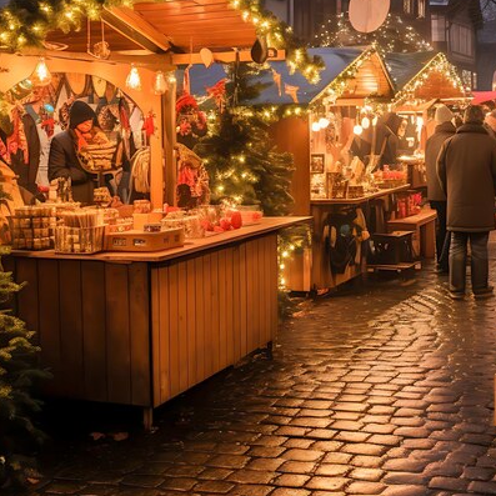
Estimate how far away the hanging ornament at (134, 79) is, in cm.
850.8
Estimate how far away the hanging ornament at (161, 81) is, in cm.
873.4
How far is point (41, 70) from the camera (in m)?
6.645
